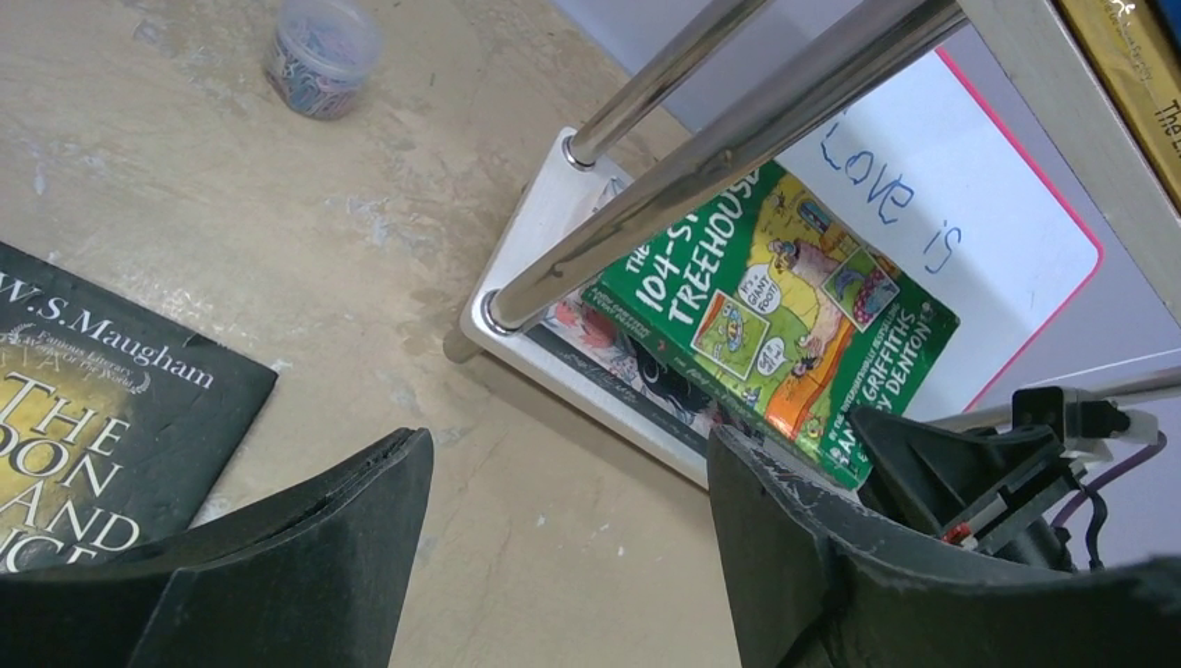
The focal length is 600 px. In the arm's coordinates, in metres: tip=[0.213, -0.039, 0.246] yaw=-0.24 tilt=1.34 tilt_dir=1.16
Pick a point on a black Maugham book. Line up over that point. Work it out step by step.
Black Maugham book: pixel (133, 400)
Spot straight below the gripper: (320, 540)
Gap right in the image ≈ -0.098 m
Gap up in the image ≈ 0.053 m
Image right, in the arm's axes = (cos(yaw), sin(yaw)) = (cos(-0.24), sin(-0.24)) = (0.971, -0.238)
Image up, in the arm's axes = (-sin(yaw), cos(yaw)) = (0.238, 0.971)
Move = gap right · image right + gap up · image up = -0.098 · (0.971, -0.238) + 0.053 · (0.238, 0.971) = (-0.083, 0.075) m
New position = tip + move = (0.213, -0.039) + (-0.083, 0.075) = (0.130, 0.036) m
Distance to move = √((-0.083)² + 0.075²) = 0.112 m
Lined up before the move (within 0.02 m)? 0.112 ≥ 0.02, so no
